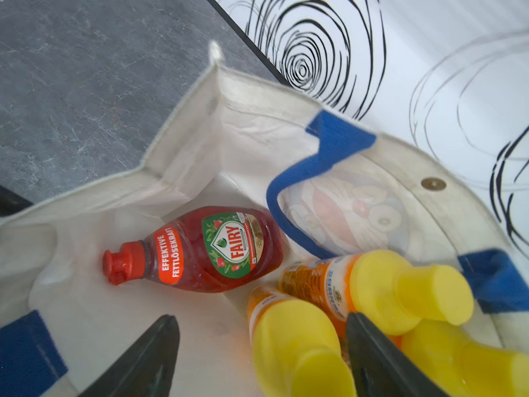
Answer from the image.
Prompt: Measure longest side of the red bottle.
(a) 0.381 meters
(b) 0.182 meters
(c) 1.668 meters
(d) 0.797 meters
Response: (b) 0.182 meters

Prompt: What's the camera's distance to the bag?
(a) 0.039 meters
(b) 0.085 meters
(c) 0.187 meters
Response: (c) 0.187 meters

Prompt: Quick check: how far is the bag at <299, 172> from the red bottle at <216, 248>?
(a) 0.119 meters
(b) 0.351 meters
(c) 0.204 meters
Response: (a) 0.119 meters

